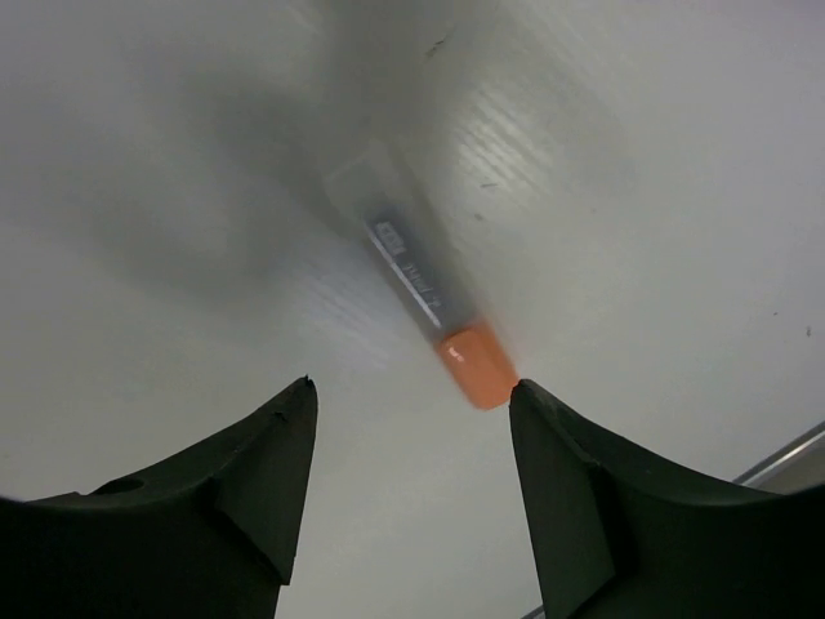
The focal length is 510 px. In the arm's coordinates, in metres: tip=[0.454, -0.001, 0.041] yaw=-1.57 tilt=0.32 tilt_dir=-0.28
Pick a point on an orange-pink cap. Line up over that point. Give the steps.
Orange-pink cap: at (475, 365)
Where the gripper would land: (399, 295)
Gap right in the picture ≈ 0.028 m
Gap up in the picture ≈ -0.025 m
Picture right, in the arm's axes = (cos(yaw), sin(yaw)) = (cos(-1.57), sin(-1.57)) = (0.001, -1.000)
Picture up, in the arm's axes = (-sin(yaw), cos(yaw)) = (1.000, 0.001)
Move = gap right · picture right + gap up · picture up = 0.028 · (0.001, -1.000) + (-0.025) · (1.000, 0.001) = (-0.025, -0.028) m
Goal = tip + move = (0.454, -0.001) + (-0.025, -0.028) = (0.429, -0.029) m
Length of the move = √((-0.025)² + (-0.028)²) = 0.038 m
Already lined up (within 0.02 m)? 0.038 ≥ 0.02, so no
